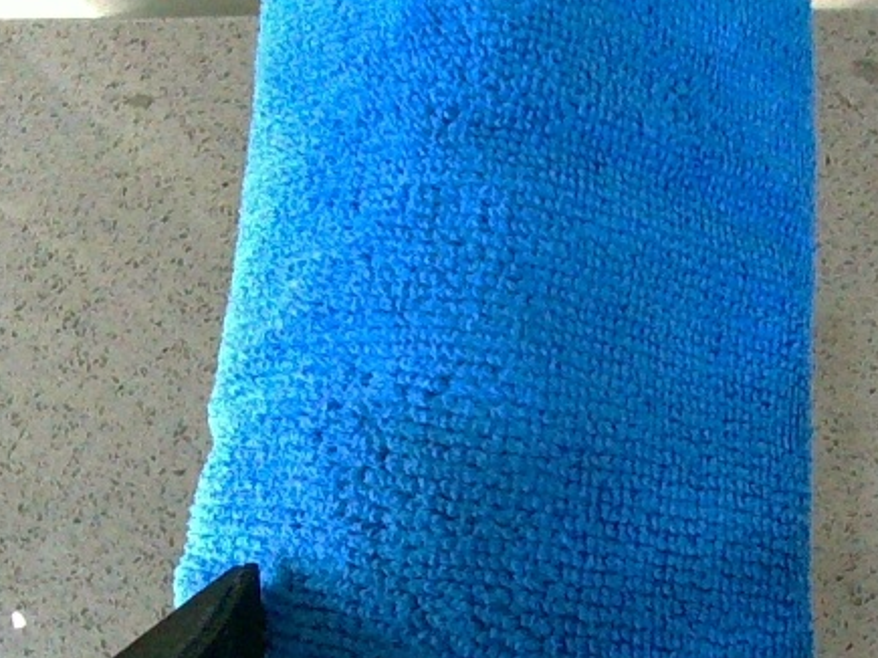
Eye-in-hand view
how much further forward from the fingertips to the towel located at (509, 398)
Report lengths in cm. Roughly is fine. 1 centimeter
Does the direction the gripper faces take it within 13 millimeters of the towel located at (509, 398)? No
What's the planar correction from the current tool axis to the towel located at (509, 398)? Left: 8 millimeters, up: 24 millimeters
